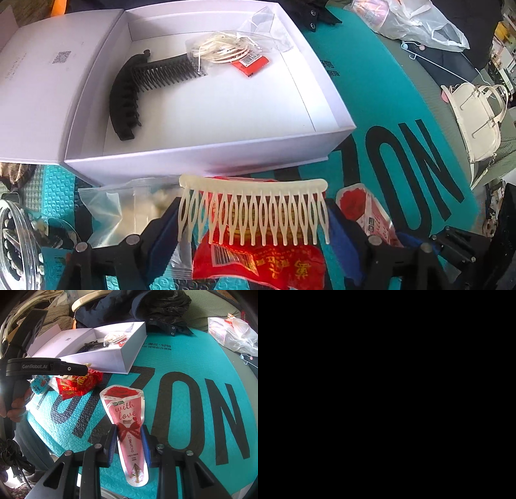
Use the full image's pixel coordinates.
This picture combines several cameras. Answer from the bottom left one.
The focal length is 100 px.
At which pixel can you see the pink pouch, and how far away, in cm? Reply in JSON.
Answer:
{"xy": [127, 427], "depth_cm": 12.1}

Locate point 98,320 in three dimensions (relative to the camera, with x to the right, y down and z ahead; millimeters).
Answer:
(-113, -309, 273)

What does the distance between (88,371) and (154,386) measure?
124mm

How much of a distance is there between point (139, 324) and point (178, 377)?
238 mm

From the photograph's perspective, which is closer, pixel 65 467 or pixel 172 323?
pixel 65 467

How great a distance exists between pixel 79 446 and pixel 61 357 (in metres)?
0.23

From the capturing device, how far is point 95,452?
0.220 ft

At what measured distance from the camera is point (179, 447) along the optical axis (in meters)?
0.11

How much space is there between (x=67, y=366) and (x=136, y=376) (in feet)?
0.42

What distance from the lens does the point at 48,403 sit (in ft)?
0.65

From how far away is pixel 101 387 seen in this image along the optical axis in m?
0.19

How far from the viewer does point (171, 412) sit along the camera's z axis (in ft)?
0.46

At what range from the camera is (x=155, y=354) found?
8.86 inches

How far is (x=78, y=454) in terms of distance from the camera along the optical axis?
68 millimetres

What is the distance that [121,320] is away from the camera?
296mm

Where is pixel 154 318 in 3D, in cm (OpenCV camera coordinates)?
(9.9, -31.0, 26.4)

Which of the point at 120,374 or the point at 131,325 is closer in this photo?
the point at 120,374

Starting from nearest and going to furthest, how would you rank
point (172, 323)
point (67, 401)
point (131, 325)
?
point (67, 401) < point (131, 325) < point (172, 323)
